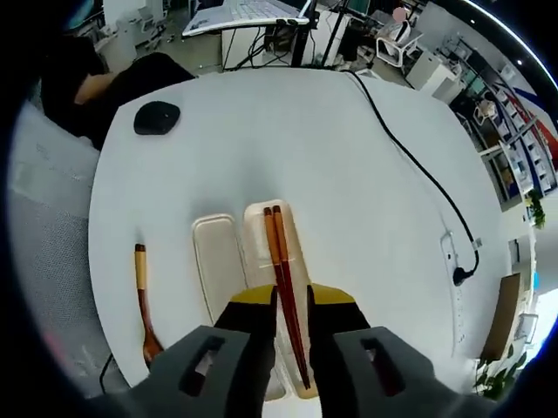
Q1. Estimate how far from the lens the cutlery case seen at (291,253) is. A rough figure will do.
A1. Depth: 19 cm.

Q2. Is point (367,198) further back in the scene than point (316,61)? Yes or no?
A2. No

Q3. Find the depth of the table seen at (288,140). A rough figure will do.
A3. Roughly 26 cm from the viewpoint.

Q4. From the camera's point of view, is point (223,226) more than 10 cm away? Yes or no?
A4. Yes

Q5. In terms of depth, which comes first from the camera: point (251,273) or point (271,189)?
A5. Pretty sure it's point (251,273).

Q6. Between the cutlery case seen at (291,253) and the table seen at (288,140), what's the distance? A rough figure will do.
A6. Straight line: 16 cm.

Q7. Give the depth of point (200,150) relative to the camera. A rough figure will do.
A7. Point (200,150) sits about 23 cm away.

